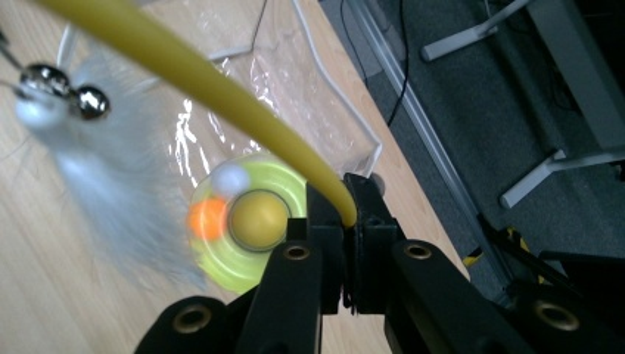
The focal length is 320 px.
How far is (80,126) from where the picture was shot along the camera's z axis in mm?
397

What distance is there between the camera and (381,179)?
54.4 centimetres

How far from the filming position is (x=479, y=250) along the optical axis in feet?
4.845

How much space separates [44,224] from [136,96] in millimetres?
190

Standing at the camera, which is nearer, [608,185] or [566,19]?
[566,19]

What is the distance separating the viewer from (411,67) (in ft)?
4.874

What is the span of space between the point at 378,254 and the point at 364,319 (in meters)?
0.468

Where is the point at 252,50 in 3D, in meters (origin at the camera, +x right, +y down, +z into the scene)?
(-0.091, -0.194, 0.493)

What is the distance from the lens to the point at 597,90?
1.364 metres

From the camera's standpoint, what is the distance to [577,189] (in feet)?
5.747

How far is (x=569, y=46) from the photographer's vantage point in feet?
4.483

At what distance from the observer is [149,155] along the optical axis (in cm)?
42.3

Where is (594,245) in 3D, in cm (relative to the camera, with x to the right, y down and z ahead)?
(155.1, 37.8, 174.5)

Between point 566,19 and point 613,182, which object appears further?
point 613,182

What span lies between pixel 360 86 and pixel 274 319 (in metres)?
0.539

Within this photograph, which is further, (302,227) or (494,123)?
(494,123)

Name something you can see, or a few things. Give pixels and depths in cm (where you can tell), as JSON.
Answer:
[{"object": "stalk", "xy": [192, 75]}, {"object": "disc", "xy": [252, 221]}, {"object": "feather", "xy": [111, 199], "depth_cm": 40.1}]

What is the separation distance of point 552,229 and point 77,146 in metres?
2.003
